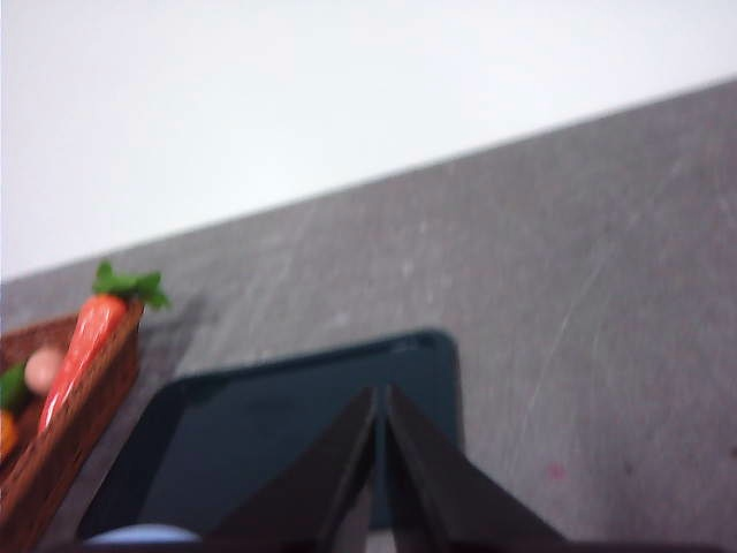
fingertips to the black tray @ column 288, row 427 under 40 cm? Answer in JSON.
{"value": true}
